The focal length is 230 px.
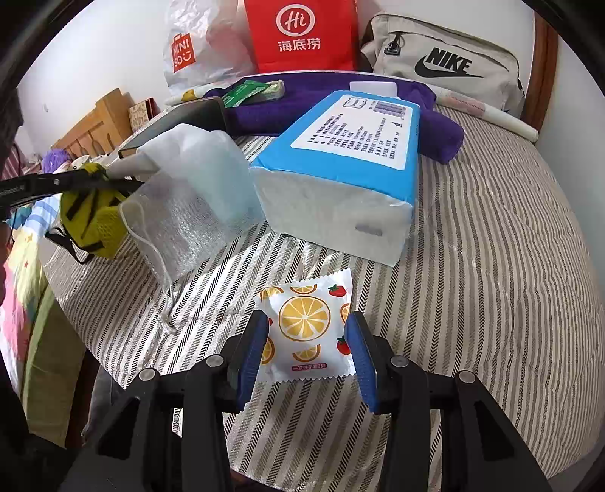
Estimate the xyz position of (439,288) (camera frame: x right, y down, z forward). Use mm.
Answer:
(84, 19, 130)

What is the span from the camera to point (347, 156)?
4.37 inches

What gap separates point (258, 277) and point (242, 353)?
0.070m

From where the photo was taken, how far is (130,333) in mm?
128

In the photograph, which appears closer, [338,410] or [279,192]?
[338,410]

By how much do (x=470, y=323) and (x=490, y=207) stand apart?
0.125m

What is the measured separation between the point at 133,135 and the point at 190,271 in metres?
0.518

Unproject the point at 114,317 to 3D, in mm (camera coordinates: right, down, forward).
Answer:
(-155, 48, 135)

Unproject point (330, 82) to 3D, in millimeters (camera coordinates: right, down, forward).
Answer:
(40, -312, 328)

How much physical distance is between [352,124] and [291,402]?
0.555ft

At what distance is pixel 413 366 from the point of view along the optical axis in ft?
0.232

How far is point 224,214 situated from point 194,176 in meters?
0.036

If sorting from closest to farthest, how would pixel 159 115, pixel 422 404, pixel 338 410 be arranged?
pixel 422 404 → pixel 338 410 → pixel 159 115

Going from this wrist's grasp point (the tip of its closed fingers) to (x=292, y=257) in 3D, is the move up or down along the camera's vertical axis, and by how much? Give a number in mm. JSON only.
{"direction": "up", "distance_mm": 37}

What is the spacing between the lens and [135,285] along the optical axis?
0.494ft

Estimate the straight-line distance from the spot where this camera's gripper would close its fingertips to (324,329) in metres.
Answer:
0.011

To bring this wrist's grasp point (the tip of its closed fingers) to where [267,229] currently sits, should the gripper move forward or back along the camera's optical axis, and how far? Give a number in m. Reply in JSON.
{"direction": "forward", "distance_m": 0.037}

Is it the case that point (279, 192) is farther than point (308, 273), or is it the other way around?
point (308, 273)

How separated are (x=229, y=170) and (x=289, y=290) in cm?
9.4

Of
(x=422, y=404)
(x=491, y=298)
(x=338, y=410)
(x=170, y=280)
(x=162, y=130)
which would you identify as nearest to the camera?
(x=422, y=404)

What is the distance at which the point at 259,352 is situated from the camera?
3.80 inches

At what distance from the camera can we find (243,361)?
0.077 meters

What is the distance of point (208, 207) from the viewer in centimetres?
14.9

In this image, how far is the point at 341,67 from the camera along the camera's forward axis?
0.371 metres

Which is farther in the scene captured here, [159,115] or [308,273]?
[159,115]

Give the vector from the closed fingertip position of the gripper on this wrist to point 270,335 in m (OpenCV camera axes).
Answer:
(-0.021, 0.006, -0.008)

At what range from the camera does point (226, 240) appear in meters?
0.161
